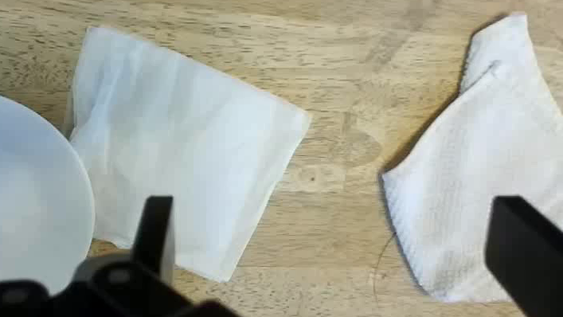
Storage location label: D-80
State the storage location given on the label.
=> The storage location is D-80.
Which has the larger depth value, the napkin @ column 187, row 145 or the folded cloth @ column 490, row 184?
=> the folded cloth
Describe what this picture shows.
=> A wooden surface holds a folded white sheet-like item, a crumpled white cloth and part of a round white object, with dark gripper parts at the lower edges.
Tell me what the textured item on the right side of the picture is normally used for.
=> It is normally used for wiping or drying things.
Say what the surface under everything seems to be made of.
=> It seems to be made of wood.
